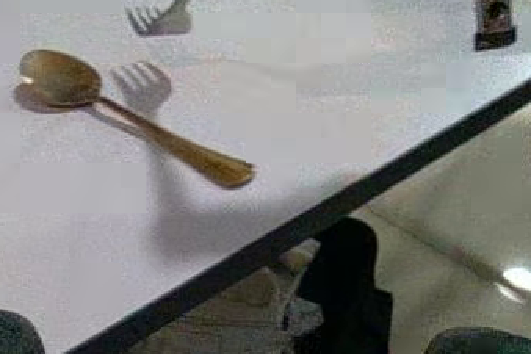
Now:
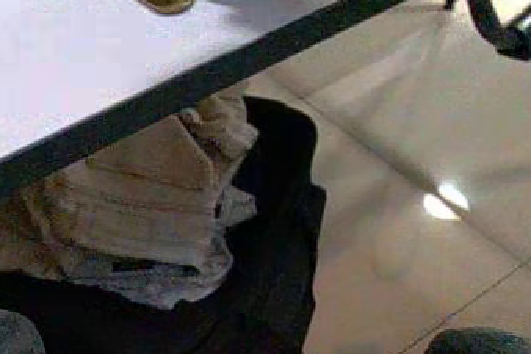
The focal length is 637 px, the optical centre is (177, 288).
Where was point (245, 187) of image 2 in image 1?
[310, 297]
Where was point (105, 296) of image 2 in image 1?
out of view
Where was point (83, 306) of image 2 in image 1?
out of view
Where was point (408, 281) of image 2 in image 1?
out of view
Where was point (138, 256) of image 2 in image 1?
out of view
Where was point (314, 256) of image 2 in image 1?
out of view
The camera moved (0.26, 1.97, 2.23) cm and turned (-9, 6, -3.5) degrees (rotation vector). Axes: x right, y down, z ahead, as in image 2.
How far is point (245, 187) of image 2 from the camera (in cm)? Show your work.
Same point in image 1: (310, 297)
Lens distortion: small
With the camera's turn undone = (310, 297) rotated by (9, -6, 3.5) degrees = (245, 203)
Parallax in y = 203 − 187 = 16 px
Pixels from centre = 203 − 288 = -85 px
Depth = (focal length × move down − pixels from centre × move ahead) ÷ parallax = (637 × 1.97 − (-85) × 2.23) ÷ 16 = (1254.89 − (-189.55)) ÷ 16 = 1444.44 ÷ 16 = 90.3 cm
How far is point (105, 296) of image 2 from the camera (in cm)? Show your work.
Same point in image 1: out of view, so can't triangulate
Estimated depth ≈ 83.3 cm
